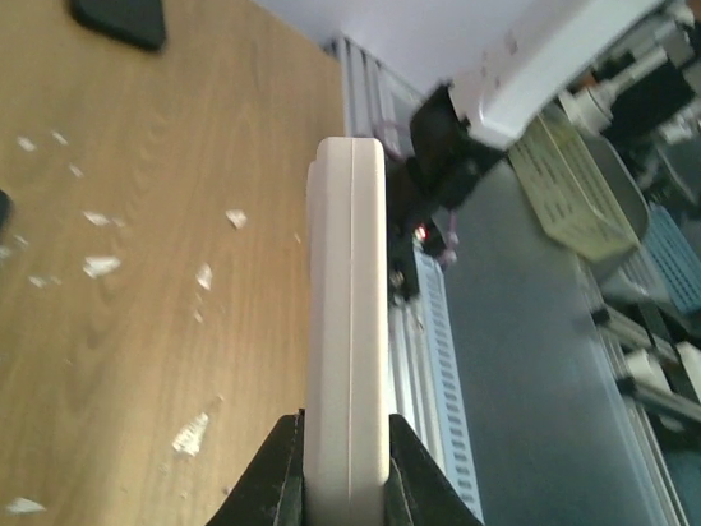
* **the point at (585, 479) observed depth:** 55.8 cm.
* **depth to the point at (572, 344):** 71.0 cm.
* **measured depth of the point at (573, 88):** 139.6 cm.
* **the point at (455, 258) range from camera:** 58.5 cm.
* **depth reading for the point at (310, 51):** 61.9 cm.
